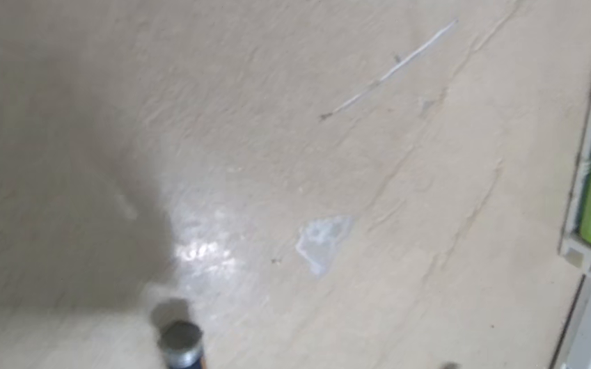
By what amount is pixel [278, 293] deeper than pixel [12, 141]? Round it. Answer in a sentence.

Subtracting the depth of pixel [12, 141] from that of pixel [278, 293] gives 5 centimeters.

what is distance of pixel [84, 34] to the camera
Round it. Answer in a sentence.

The scene depth at pixel [84, 34] is 7 centimeters.

Pixel [358, 33] from pixel [468, 245], distance? Round it. Answer in a sentence.

Taking depth into account, pixel [358, 33] and pixel [468, 245] are 9 centimeters apart.

Less than 5 centimeters from the camera: is that where pixel [358, 33] is?

nope

Roughly how far is pixel [84, 34] from pixel [484, 182] in the actual scene? Round it. Tell me briefly.

Straight-line distance, pixel [84, 34] to pixel [484, 182]: 12 centimeters.

Say how far pixel [12, 141] is from pixel [516, 93]. Round it. Answer in a sentence.

As the crow flies, pixel [12, 141] to pixel [516, 93] is 13 centimeters.

Are the camera and pixel [516, 93] less than 8 centimeters apart?

nope

Camera distance of pixel [468, 245]? Round it. Answer in a sentence.

In this image, the depth of pixel [468, 245] is roughly 16 centimeters.

